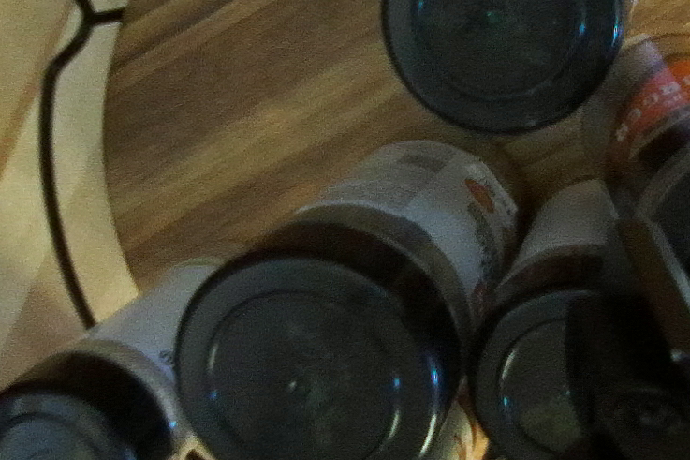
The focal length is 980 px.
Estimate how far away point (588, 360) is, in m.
0.135
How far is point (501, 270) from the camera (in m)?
0.244
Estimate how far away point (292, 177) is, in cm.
31.6
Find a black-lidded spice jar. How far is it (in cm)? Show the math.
Pixel: (330, 325)
Endpoints: (226, 264), (464, 366)
Size in pixels = √((464 - 226)² + (366 - 264)²) = 259 px
Actual size ≈ 5.0 cm
Depth = focal length × actual size / size in pixels = 980 × 5.0 / 259 = 18.9 cm
